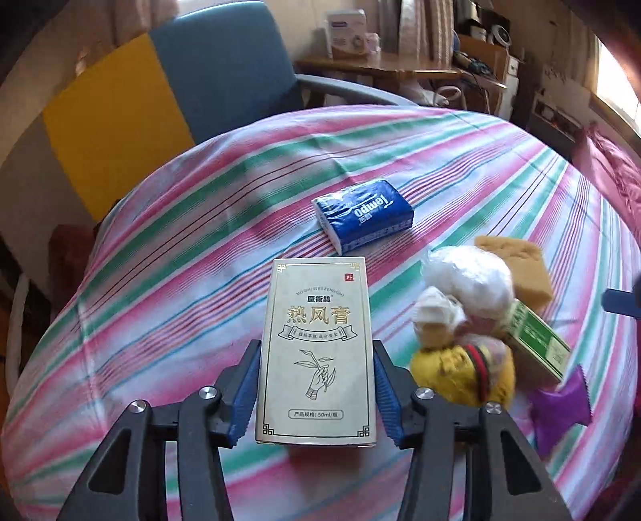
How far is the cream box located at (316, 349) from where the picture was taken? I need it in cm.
Depth: 11.2 cm.

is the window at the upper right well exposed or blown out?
blown out, nearly white

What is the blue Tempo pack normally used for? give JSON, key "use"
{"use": "wiping your nose, face or hands"}

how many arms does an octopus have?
eight

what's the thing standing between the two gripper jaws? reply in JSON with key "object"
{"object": "cream cardboard box"}

